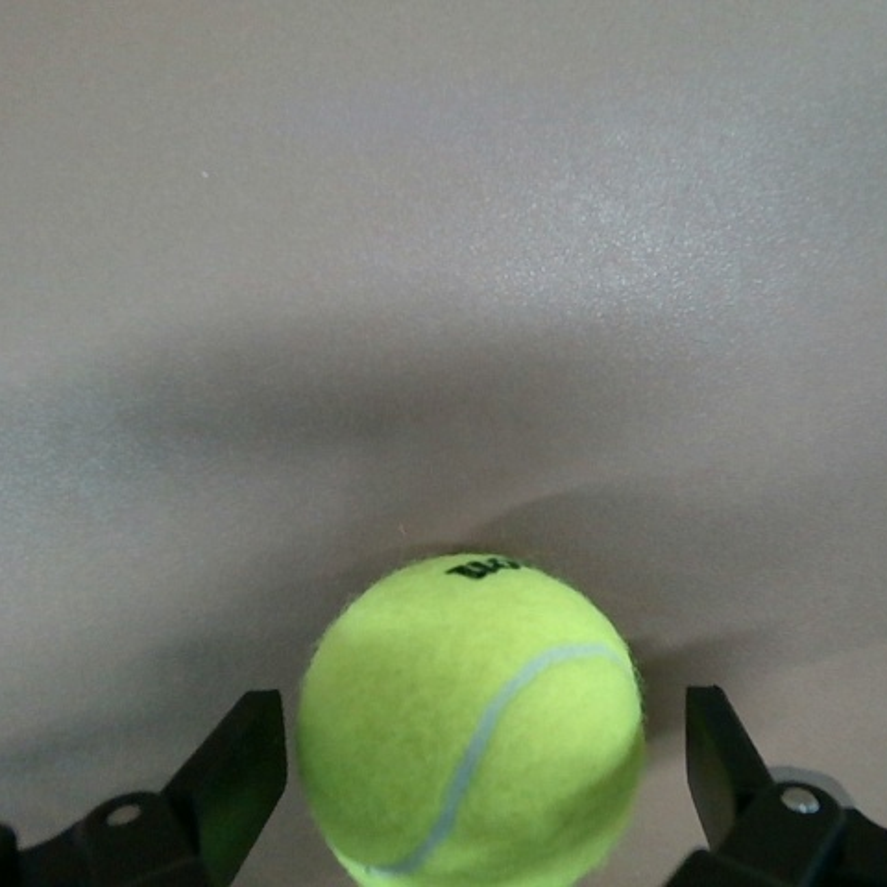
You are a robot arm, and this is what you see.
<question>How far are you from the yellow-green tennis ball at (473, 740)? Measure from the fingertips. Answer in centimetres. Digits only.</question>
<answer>4.6</answer>
